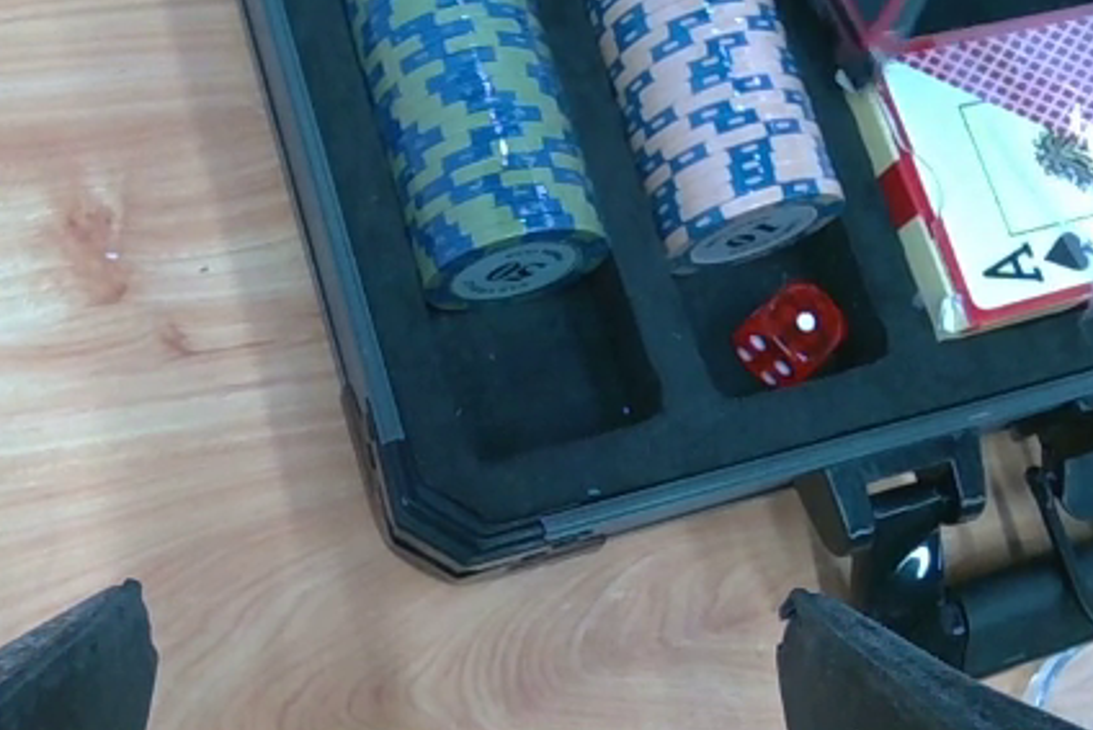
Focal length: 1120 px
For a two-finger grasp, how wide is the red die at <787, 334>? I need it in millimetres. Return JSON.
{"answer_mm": 24}

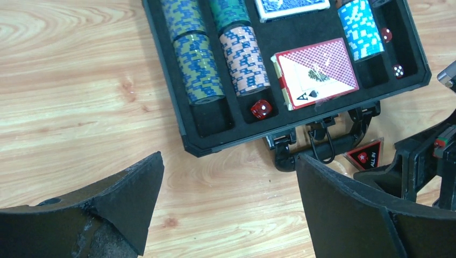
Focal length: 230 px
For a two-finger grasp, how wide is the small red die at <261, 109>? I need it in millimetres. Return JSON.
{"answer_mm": 22}

